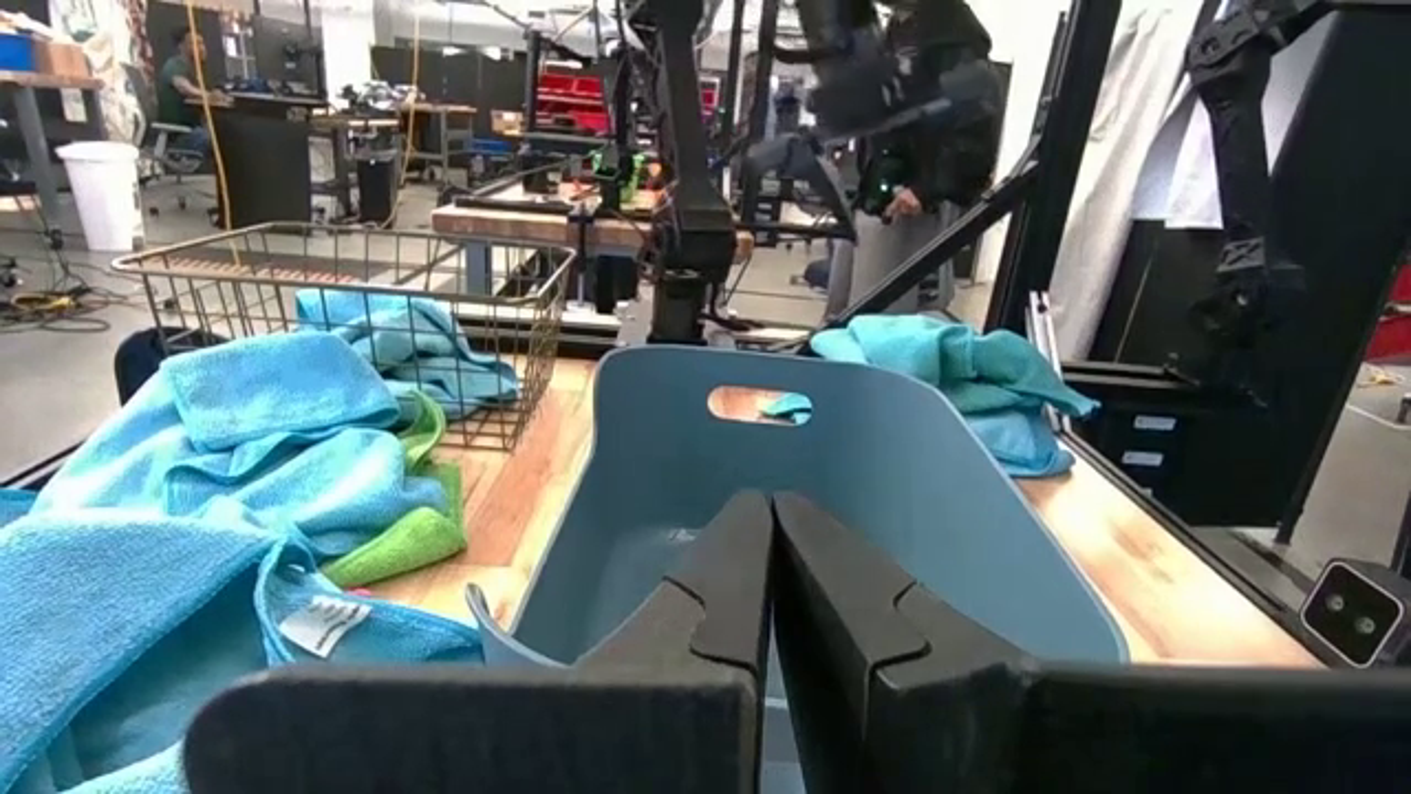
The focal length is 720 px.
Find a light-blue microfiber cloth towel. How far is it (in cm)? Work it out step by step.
Position in the image: (404, 334)
Endpoints: (335, 289), (496, 402)
Apparent size = sqrt((496 - 335)^2 + (402 - 289)^2) = 197 px
True size: about 14.2 cm
Distance = focal length * true size / apparent size = 720 * 14.2 / 197 = 51.9 cm
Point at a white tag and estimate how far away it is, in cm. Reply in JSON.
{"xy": [316, 627], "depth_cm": 27.4}
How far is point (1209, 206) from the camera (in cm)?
262.5
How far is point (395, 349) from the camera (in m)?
0.533
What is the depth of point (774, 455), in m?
0.440
